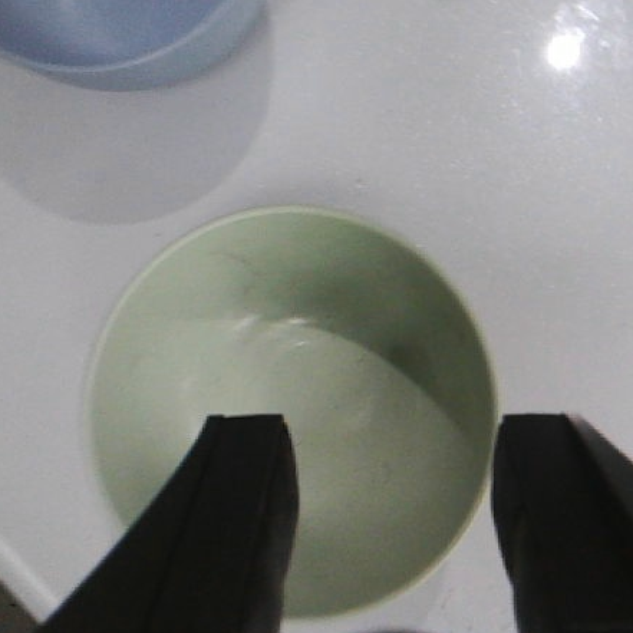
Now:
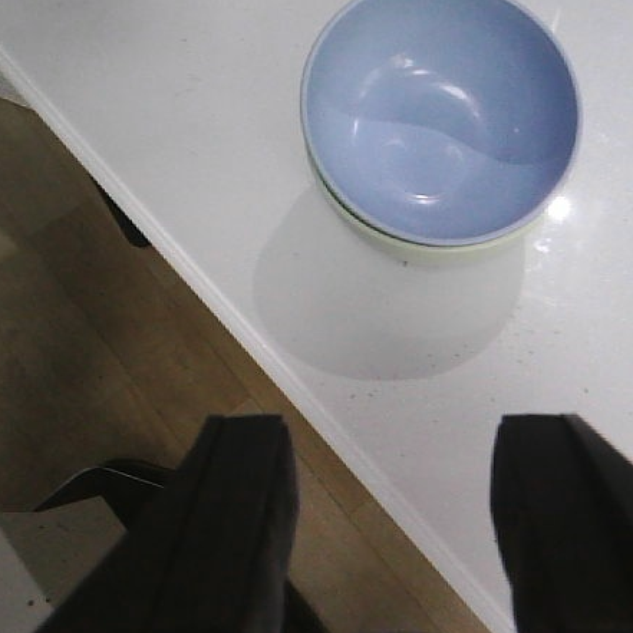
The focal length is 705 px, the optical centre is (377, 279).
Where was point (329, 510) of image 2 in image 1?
hidden
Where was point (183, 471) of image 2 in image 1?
on the gripper
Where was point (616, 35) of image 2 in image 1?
[571, 99]
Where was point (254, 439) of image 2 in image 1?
on the gripper
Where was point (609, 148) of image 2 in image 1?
[565, 302]
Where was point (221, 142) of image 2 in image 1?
[11, 358]
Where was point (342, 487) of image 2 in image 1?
hidden
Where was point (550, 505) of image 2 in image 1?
on the gripper
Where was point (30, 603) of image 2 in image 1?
out of view
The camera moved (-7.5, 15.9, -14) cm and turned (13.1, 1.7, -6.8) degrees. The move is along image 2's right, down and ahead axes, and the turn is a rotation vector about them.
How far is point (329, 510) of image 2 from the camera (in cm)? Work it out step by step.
Same point in image 1: hidden, so can't triangulate
Depth by eye ≈ 106.9 cm
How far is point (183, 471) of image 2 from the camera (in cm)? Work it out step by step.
Same point in image 1: it moves with the camera, so can't triangulate
Depth by eye ≈ 9.3 cm
